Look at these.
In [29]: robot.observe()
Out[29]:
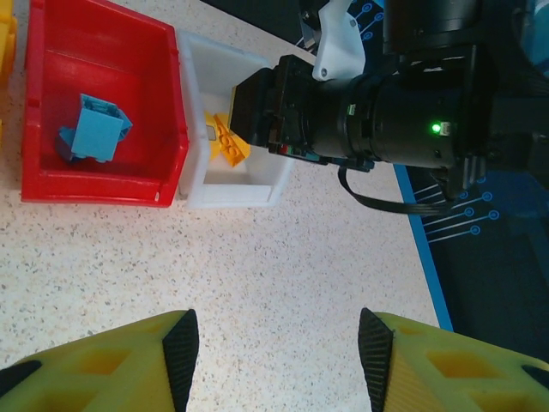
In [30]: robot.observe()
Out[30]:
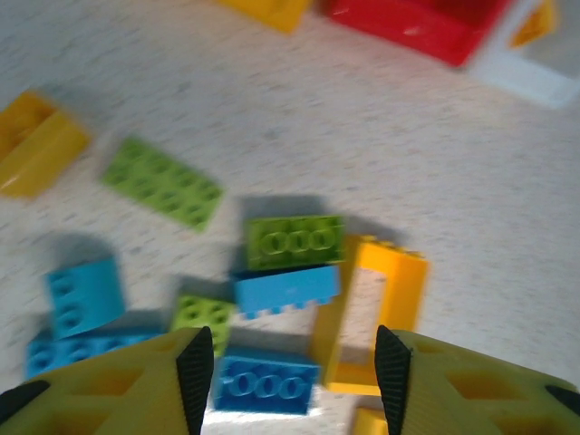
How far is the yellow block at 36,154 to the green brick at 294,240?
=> It's about 5.6 in.
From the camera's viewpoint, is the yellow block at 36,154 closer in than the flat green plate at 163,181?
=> Yes.
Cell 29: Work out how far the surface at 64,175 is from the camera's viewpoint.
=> The depth is 10.3 in.
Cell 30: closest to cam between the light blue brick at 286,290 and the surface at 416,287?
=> the light blue brick at 286,290
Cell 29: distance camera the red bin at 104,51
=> About 13.5 in from the camera.
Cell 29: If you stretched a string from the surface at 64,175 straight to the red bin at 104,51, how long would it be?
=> My estimate is 6.2 in.
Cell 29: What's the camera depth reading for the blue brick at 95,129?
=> It's 10.6 in away.
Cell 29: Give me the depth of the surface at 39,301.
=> Maybe 10.3 in.
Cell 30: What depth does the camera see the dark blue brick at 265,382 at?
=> Its depth is about 8.4 in.
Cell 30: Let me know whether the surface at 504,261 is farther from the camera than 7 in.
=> Yes.
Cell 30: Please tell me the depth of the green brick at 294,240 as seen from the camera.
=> 8.8 in from the camera.
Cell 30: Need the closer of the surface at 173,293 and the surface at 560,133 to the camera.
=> The surface at 173,293 is nearer.
